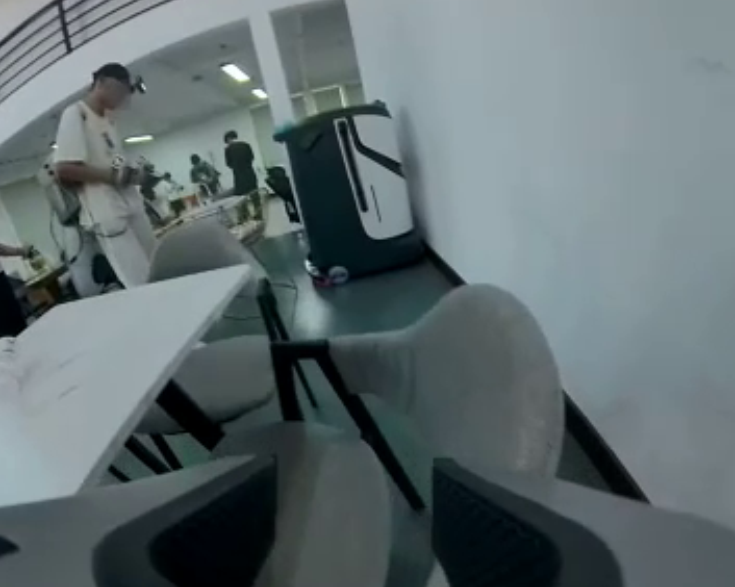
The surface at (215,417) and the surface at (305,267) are 181.4 centimetres apart.
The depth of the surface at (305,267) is 237.7 centimetres.
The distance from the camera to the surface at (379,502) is 43.8 centimetres.
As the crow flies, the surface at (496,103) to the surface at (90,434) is 123.6 centimetres.
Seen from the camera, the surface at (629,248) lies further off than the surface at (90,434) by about 34.0 centimetres.
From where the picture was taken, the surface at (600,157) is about 58.6 centimetres away.
